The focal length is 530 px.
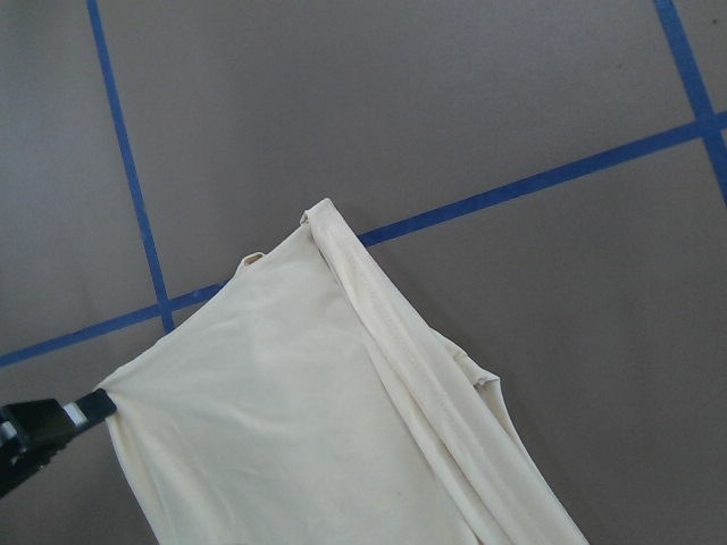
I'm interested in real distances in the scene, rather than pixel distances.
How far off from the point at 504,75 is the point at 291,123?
15.3 cm

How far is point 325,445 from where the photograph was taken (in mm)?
354

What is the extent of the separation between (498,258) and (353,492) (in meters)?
0.181

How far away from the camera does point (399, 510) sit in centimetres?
33.7

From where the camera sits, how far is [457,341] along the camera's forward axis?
343 millimetres

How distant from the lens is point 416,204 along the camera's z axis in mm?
353

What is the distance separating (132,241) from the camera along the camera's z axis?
42.9cm

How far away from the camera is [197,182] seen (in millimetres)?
411

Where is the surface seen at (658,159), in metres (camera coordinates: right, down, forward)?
(0.174, -0.066, 0.312)

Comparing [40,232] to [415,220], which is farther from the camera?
[40,232]

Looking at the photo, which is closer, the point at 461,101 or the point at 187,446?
the point at 461,101

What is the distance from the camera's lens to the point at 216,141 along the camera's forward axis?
0.407 meters

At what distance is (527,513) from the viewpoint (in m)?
0.306

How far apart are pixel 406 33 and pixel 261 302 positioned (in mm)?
211

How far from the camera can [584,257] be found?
0.322 meters

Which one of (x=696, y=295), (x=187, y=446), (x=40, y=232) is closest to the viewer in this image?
(x=696, y=295)

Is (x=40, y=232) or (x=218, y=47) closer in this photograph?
(x=218, y=47)

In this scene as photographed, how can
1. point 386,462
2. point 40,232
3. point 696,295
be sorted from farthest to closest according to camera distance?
point 40,232, point 386,462, point 696,295

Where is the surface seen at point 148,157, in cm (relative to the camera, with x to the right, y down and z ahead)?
(-17.6, -9.3, 42.7)

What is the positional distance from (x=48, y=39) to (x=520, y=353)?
48.1 centimetres

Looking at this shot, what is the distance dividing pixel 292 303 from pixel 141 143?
0.197 meters

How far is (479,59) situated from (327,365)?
0.226 metres

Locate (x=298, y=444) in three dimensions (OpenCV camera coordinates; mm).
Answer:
(-46, 119, 360)
